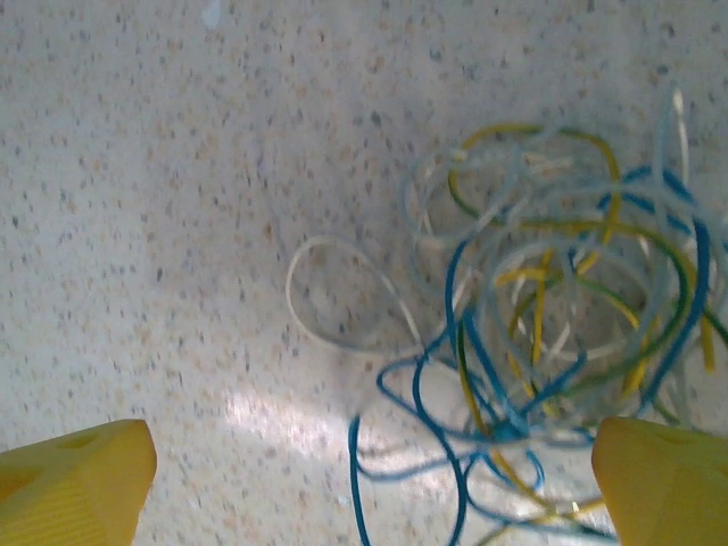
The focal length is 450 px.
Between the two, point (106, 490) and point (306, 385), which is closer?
point (106, 490)

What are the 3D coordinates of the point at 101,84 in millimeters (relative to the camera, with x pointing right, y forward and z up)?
(-101, 169, 74)

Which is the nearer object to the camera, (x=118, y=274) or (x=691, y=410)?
(x=691, y=410)

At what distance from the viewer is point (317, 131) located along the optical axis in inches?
5.81

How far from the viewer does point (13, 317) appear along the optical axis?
0.604ft

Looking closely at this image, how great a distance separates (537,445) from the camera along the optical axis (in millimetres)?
134

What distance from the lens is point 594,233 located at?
0.419 ft

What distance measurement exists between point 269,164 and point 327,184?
2.2 centimetres

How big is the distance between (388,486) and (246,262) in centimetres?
9.0

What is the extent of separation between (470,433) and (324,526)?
0.201 ft

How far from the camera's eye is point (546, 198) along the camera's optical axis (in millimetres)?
131

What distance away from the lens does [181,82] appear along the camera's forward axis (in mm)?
160

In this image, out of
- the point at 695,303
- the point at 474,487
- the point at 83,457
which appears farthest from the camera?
the point at 474,487

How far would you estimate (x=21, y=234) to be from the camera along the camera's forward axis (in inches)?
7.14

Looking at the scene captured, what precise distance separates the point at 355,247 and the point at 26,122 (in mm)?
148

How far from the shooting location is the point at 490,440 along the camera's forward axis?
136 mm

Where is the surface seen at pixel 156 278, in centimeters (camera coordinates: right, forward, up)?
(-7.8, 16.6, 0.0)

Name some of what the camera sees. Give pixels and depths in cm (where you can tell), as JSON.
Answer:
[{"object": "worktop", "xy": [138, 171], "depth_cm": 16.6}, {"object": "cables", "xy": [537, 298]}]
